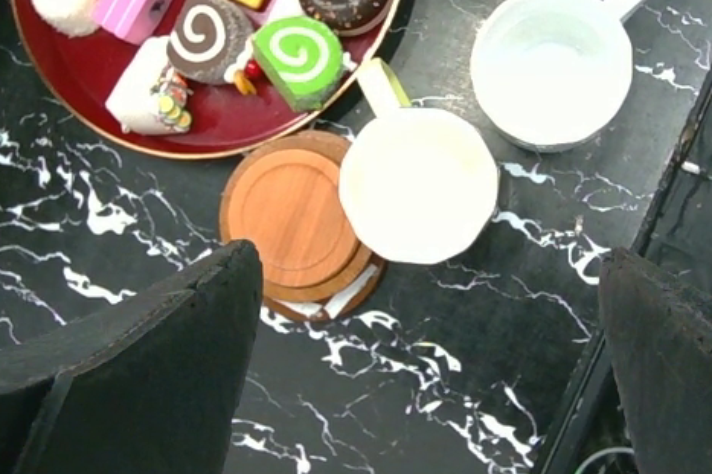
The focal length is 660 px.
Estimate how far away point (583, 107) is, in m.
0.36
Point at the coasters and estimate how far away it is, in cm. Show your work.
Location: (287, 214)
Opposite edges: (270, 142), (323, 319)
Size in pixels = sqrt((323 - 270)^2 + (319 - 142)^2) = 185 px
Actual size ≈ 12.5 cm
Depth = focal length * actual size / size in pixels = 660 * 12.5 / 185 = 44.6 cm
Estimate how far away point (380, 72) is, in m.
0.36
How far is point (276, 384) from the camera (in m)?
0.47
